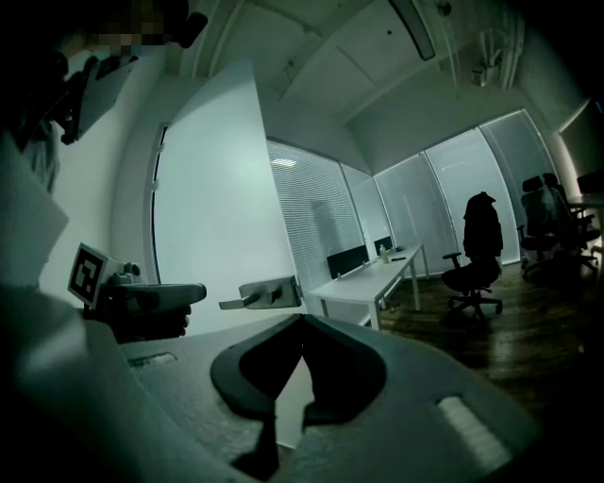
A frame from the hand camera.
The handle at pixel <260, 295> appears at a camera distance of 32.3 centimetres.
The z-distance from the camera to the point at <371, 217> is 214.0 centimetres.
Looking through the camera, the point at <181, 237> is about 71.1 centimetres away.
